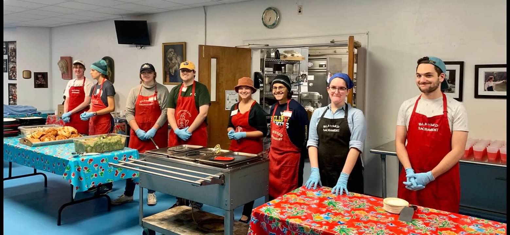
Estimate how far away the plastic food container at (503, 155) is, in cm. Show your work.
Endpoints: (503, 146), (502, 162)
True size ≈ 14.8 cm
Size in pixels = √((503 - 502)² + (162 - 146)²) = 16 px
Focal length ≈ 400 px
Distance from the camera = focal length · true size / size in pixels = 400 · 14.8 / 16 = 370.0 cm
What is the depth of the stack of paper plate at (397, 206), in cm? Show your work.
Endpoints: (383, 200), (408, 205)
True size ≈ 13.4 cm
Size in pixels = √((408 - 383)² + (205 - 200)²) = 25 px
Distance from the camera = focal length · true size / size in pixels = 400 · 13.4 / 25 = 214.4 cm
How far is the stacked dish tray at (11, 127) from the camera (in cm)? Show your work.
Endpoints: (11, 118), (11, 136)
True size ≈ 21.3 cm
Size in pixels = 136 - 118 = 18 px
Distance from the camera = focal length · true size / size in pixels = 400 · 21.3 / 18 = 473.3 cm
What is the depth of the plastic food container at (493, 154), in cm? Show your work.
Endpoints: (491, 145), (491, 161)
True size ≈ 14.4 cm
Size in pixels = 161 - 145 = 16 px
Distance from the camera = focal length · true size / size in pixels = 400 · 14.4 / 16 = 360.0 cm
